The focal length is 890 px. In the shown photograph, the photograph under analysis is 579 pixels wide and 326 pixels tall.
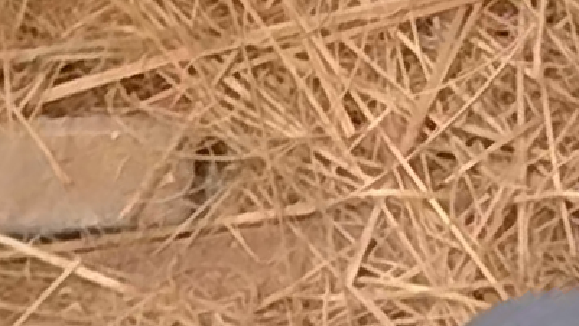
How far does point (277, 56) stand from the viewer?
2.630 feet

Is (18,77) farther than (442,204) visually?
Yes

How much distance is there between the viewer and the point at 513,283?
0.71 meters

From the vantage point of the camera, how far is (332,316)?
74.8 centimetres

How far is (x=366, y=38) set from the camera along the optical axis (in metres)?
0.81

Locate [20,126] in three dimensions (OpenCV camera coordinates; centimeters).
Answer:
(-24.2, -3.3, 80.7)

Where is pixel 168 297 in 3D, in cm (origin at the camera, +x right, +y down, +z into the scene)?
(-10.1, 11.2, 74.9)

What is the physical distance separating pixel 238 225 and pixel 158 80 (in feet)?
0.54

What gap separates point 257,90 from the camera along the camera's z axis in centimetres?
80.5

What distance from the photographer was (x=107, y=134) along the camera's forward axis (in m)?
0.80

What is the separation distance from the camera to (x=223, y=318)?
75.7 cm

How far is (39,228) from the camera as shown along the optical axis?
790 mm

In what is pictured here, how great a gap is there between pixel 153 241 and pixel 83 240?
0.06 m

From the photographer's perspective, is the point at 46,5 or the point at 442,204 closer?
the point at 442,204

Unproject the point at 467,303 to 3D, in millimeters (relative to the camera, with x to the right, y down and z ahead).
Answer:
(144, 114, 725)

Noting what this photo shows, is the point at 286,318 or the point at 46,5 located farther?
the point at 46,5

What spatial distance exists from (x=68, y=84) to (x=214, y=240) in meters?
0.20

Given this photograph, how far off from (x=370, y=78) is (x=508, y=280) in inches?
8.67

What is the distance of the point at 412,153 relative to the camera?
29.87 inches

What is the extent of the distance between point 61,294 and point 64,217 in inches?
2.77

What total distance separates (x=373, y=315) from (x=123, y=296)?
0.679 ft
